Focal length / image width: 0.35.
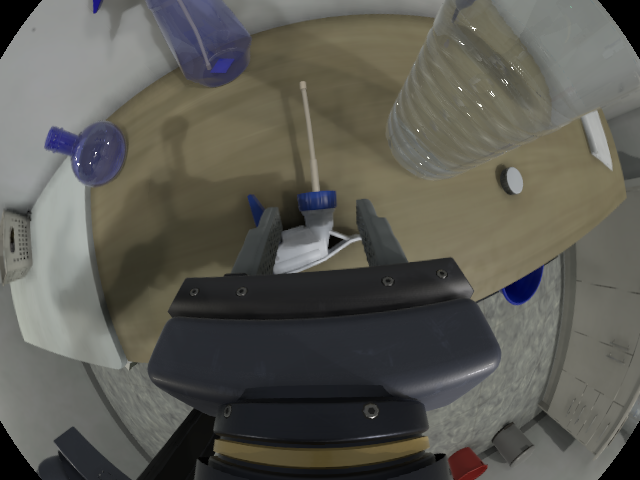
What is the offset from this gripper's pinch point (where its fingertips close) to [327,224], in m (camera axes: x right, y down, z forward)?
(0.007, 0.007, 0.013)

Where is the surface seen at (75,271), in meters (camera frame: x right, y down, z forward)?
(-0.412, 0.053, 0.205)

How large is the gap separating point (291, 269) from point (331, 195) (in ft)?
0.229

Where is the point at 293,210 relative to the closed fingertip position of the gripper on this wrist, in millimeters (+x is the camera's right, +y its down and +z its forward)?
(-23, -8, 37)

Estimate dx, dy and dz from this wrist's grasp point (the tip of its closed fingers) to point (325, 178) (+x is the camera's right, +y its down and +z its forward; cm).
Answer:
(0.7, -3.8, 3.5)

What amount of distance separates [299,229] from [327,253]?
30 mm

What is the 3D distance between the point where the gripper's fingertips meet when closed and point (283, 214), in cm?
5.0

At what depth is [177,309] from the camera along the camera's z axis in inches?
2.63

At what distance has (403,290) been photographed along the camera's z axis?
0.067 meters

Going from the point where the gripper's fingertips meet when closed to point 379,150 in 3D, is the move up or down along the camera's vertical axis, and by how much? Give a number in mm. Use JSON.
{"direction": "up", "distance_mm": 67}

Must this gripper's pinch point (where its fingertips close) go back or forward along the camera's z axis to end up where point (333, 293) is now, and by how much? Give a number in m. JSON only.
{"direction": "back", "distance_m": 0.093}

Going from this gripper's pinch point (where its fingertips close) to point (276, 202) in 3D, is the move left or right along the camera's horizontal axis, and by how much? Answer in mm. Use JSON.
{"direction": "left", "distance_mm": 39}

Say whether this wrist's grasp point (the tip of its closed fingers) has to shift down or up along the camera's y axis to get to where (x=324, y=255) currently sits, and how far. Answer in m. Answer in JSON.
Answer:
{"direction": "down", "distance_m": 0.032}

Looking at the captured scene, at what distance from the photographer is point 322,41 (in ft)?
0.637

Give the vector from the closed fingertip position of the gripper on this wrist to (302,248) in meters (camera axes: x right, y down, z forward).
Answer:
(-0.013, 0.026, 0.019)

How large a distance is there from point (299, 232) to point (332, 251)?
3.1 cm

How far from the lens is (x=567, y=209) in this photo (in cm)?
18.4

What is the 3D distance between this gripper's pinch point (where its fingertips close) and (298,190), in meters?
0.049

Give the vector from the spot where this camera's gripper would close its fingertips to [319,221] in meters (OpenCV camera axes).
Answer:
(0.001, 0.004, 0.010)

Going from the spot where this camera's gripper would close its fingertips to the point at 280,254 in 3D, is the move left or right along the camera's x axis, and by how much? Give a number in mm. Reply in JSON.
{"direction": "left", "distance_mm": 32}
